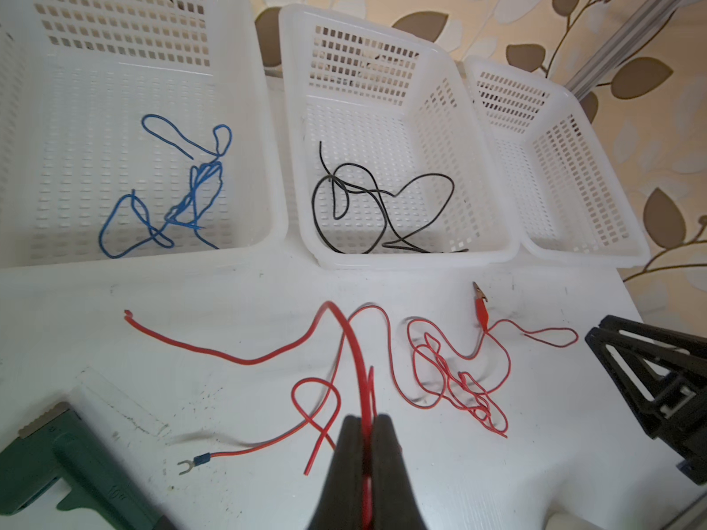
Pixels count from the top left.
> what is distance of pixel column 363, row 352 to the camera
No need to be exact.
35 centimetres.
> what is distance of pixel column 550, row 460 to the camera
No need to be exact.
37 centimetres.
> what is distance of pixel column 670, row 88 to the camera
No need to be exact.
52 centimetres.
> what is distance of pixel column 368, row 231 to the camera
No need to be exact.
41 centimetres.
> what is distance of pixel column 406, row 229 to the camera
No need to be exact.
43 centimetres.
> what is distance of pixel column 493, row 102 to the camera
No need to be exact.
54 centimetres.
